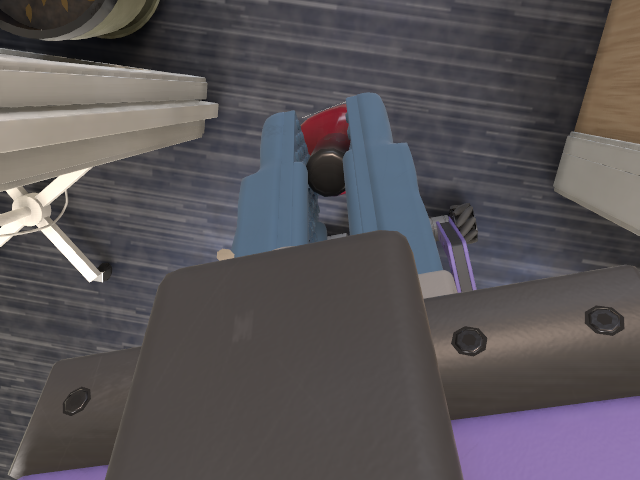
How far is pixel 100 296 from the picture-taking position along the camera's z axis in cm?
140.0

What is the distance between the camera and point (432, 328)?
7.1cm

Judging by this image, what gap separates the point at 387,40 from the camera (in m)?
1.14

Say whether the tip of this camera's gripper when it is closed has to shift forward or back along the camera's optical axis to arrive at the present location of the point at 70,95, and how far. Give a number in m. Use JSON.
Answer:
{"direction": "forward", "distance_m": 0.496}

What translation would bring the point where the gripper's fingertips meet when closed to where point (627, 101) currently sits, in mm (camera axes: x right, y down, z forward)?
(589, -236, 784)

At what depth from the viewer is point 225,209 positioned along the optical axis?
129.0 centimetres

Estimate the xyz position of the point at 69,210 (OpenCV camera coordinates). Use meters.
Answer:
(-0.684, -0.081, 1.332)

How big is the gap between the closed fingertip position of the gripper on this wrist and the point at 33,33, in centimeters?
100.5

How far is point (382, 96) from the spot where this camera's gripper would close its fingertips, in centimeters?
107.4

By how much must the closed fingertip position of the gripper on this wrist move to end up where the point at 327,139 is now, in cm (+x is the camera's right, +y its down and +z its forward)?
(-0.1, 0.1, -0.5)

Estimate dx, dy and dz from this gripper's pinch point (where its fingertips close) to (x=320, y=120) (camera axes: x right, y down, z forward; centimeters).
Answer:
(-0.3, -1.0, 1.2)

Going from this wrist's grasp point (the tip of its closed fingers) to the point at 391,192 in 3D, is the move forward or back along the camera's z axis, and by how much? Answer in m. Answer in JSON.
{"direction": "back", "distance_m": 0.047}

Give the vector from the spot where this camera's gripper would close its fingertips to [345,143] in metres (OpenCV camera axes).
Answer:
(0.004, 0.002, -0.007)

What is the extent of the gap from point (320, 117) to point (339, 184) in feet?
0.15

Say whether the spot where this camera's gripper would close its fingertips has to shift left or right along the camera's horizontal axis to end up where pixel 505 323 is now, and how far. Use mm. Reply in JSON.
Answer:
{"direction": "right", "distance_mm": 23}

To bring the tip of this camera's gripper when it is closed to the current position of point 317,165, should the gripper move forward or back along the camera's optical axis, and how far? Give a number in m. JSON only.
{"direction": "back", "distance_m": 0.023}

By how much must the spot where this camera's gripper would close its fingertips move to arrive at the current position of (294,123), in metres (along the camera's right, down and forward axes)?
(-0.011, -0.002, -0.014)

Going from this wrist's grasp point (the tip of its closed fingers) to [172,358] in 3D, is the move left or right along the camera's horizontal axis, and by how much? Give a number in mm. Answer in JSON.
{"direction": "left", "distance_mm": 19}
